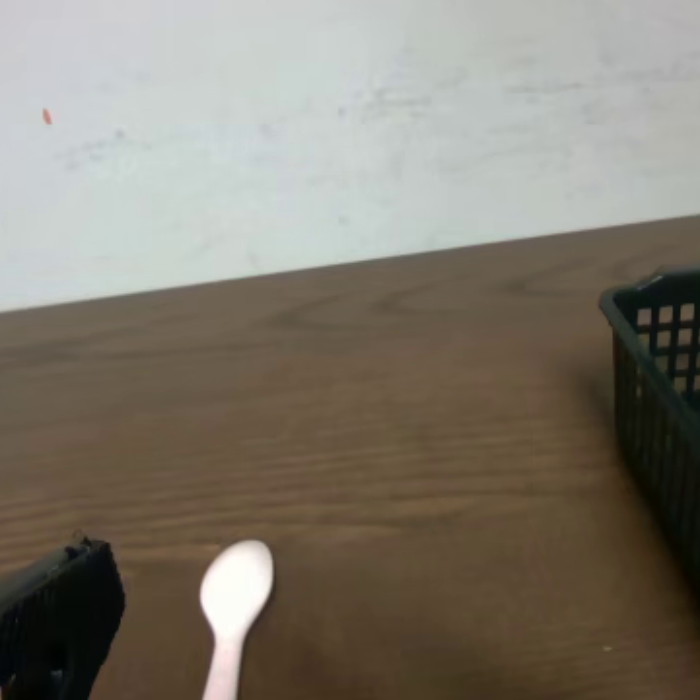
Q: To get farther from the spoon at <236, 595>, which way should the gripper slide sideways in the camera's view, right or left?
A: right
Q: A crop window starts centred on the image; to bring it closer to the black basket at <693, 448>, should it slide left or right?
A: right
